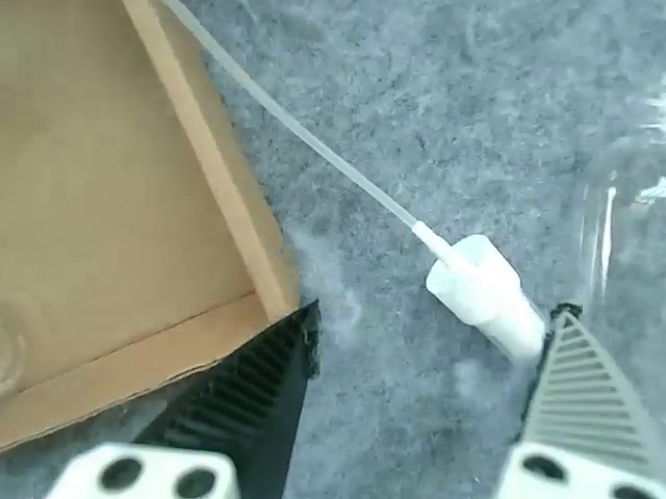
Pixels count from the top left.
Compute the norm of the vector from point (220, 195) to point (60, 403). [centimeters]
8.1 cm
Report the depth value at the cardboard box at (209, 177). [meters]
Roughly 0.105 m from the viewpoint.
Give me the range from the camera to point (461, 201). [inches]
5.8 in.
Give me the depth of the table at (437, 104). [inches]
The table at (437, 104) sits about 5.6 in away.
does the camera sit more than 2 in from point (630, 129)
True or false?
true
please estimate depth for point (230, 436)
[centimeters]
Looks like 8.7 cm.
